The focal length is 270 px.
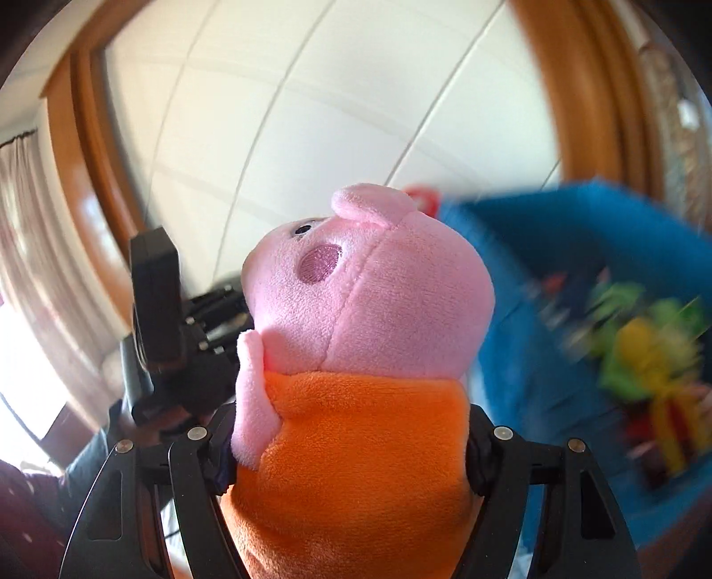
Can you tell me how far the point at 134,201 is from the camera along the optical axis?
2.559 feet

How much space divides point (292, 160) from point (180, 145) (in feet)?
1.470

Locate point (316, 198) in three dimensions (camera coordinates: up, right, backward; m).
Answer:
(0.326, -0.109, -0.800)

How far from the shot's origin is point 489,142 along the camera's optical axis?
2.057ft

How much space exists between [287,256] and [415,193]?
675 millimetres

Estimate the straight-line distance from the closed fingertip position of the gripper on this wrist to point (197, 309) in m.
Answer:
0.165

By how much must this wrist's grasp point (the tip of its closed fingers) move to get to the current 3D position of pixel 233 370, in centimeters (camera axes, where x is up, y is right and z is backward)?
(-0.8, -7.9, -3.9)

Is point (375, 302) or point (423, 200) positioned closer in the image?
point (375, 302)

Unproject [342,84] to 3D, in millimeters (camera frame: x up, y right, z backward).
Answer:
(619, -25, -594)

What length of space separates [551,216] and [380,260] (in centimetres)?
60.2

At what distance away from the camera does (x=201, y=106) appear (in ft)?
2.092

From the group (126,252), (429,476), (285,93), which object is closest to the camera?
(429,476)

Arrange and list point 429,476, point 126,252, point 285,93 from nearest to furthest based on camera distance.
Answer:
point 429,476
point 285,93
point 126,252

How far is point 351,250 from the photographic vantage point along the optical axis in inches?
3.54

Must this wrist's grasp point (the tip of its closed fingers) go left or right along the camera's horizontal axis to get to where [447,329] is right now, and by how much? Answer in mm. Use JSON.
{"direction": "right", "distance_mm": 29}

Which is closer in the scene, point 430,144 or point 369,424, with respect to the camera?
point 369,424

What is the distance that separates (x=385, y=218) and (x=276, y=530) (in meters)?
0.108

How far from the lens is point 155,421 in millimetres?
143

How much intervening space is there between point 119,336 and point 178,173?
1314mm

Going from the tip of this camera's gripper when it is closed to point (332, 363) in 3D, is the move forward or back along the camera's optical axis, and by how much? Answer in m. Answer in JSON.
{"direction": "back", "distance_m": 0.049}

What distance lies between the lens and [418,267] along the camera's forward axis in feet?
0.272

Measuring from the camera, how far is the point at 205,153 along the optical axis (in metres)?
0.735

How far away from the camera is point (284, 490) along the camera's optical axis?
0.208 ft

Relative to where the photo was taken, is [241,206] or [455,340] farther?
[241,206]

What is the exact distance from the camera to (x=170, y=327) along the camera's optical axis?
13.8 centimetres

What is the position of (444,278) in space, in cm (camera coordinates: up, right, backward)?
(0.8, 2.9, -8.3)

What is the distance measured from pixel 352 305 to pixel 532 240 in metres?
0.598
